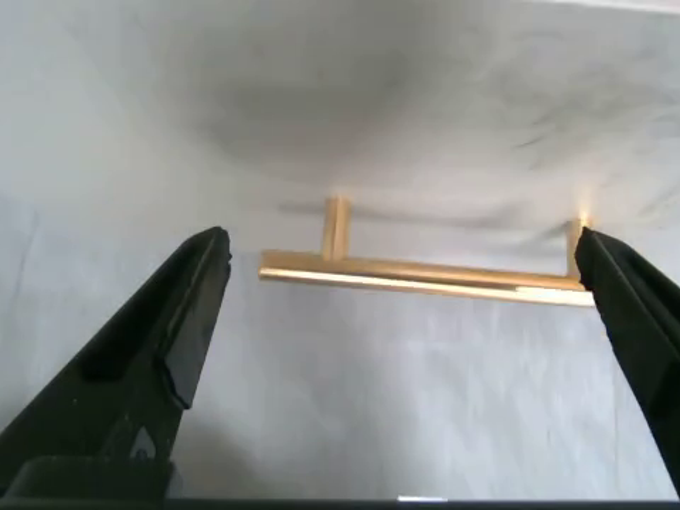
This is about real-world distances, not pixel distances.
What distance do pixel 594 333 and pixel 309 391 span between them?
40.1cm

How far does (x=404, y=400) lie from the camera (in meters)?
0.617

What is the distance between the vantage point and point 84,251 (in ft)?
2.275

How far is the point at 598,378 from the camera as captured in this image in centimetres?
61.0

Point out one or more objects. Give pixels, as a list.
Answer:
- brass handle (425,272)

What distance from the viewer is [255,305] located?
66.0 centimetres

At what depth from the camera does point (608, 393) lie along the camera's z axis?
60.4 centimetres

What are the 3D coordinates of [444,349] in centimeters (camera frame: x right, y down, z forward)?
(14.3, 12.9, 63.0)

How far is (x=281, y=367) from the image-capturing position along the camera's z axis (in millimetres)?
639

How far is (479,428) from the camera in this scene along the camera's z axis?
23.58 inches

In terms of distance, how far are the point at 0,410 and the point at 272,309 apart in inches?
14.73

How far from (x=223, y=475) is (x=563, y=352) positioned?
0.478m

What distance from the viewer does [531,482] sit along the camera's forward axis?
0.581 metres

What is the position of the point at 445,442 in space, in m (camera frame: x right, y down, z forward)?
(0.137, 0.244, 0.595)

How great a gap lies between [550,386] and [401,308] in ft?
0.745
